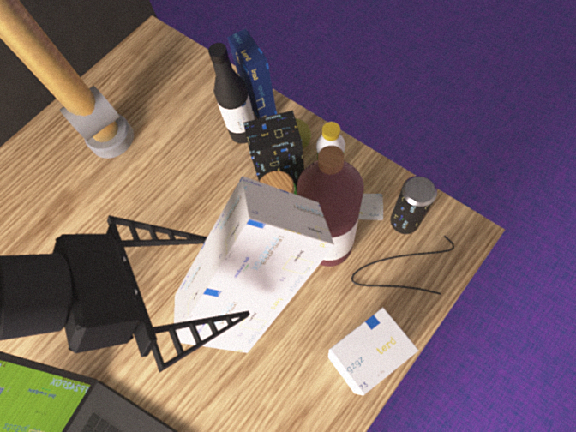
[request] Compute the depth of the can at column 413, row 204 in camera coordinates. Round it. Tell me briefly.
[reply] The estimated depth of the can at column 413, row 204 from the camera is 63 cm.
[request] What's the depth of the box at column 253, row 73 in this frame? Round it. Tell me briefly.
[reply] From the viewpoint of this photo, the box at column 253, row 73 is 72 cm away.
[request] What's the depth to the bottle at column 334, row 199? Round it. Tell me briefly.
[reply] In camera coordinates, the bottle at column 334, row 199 has a depth of 50 cm.
